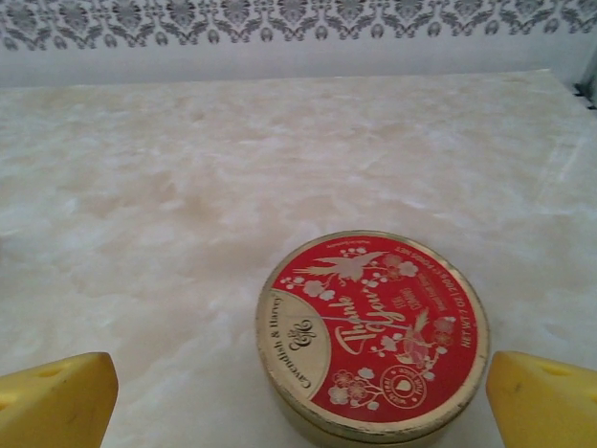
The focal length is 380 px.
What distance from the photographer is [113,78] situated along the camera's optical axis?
0.45m

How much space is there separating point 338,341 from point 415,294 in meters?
0.04

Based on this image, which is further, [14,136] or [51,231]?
[14,136]

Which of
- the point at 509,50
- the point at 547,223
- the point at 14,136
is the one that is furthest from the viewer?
the point at 509,50

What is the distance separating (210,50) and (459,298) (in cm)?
38.9

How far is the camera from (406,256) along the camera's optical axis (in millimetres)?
182

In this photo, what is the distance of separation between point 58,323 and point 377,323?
178 mm

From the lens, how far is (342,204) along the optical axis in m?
0.27

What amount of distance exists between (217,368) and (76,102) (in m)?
0.36

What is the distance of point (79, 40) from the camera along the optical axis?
427 millimetres

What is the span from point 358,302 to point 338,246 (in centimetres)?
3.4

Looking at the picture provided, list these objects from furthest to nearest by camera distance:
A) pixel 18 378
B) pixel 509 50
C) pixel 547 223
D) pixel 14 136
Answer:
pixel 509 50 → pixel 14 136 → pixel 547 223 → pixel 18 378

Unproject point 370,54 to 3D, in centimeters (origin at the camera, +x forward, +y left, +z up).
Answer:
(42.0, -8.0, 18.9)

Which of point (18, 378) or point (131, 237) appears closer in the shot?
point (18, 378)

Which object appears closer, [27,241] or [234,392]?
[234,392]

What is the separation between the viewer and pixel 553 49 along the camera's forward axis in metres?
0.40

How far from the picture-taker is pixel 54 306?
0.720 ft

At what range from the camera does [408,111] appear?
36.1cm

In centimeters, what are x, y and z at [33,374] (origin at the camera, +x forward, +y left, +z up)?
(7.7, 5.5, -3.1)

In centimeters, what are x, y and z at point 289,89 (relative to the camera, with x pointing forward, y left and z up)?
(40.7, 1.0, 14.5)

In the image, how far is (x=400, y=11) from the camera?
39.1cm

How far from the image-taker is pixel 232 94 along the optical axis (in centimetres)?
40.6

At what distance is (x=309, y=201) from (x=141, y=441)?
176 mm
